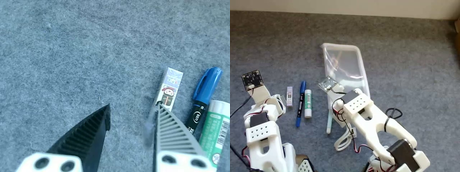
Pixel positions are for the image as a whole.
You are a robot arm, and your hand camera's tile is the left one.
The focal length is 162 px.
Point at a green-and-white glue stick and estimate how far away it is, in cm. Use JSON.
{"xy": [214, 129], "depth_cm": 15.8}
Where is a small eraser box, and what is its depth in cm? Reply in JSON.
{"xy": [168, 90], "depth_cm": 16.7}
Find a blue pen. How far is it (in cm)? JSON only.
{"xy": [203, 94], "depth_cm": 17.2}
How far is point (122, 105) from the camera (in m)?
0.175
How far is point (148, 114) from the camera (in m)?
0.173
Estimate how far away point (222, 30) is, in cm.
19.6
